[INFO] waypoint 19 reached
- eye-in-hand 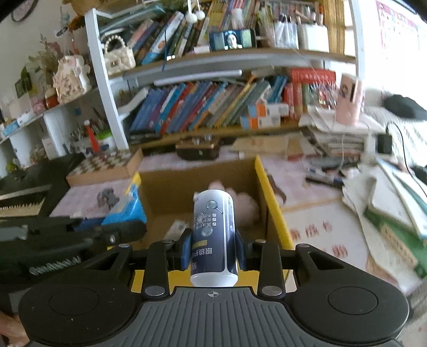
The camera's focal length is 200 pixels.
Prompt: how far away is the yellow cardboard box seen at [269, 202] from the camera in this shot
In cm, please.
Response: 26.8

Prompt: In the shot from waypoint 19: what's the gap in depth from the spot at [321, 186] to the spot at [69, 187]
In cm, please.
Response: 16.6

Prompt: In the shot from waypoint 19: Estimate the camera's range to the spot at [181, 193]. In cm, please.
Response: 39.0

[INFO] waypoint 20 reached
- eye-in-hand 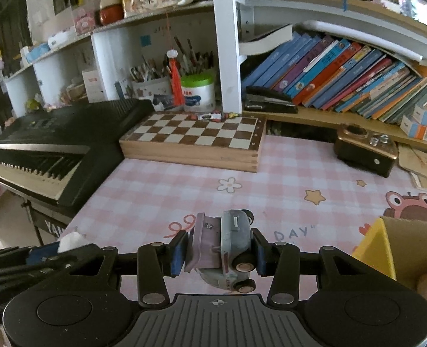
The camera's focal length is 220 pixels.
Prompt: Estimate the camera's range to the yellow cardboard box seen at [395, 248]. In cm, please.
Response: 14.4

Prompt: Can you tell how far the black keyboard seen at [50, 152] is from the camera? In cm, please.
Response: 49.2

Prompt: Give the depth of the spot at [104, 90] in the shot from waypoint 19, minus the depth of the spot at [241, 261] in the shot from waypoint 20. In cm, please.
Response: 45.0

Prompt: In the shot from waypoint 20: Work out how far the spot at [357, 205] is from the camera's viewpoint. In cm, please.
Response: 29.3

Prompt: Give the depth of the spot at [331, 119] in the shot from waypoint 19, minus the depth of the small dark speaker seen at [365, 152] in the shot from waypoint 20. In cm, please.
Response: 21.4

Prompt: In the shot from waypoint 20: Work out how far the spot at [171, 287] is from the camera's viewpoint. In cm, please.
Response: 22.6

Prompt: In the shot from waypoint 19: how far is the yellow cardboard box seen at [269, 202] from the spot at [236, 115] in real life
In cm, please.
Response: 52.3

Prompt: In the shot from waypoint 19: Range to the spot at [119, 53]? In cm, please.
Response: 50.0

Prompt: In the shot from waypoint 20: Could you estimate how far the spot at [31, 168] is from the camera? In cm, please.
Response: 45.0

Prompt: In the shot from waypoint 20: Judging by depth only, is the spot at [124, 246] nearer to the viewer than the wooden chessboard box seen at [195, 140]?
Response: Yes

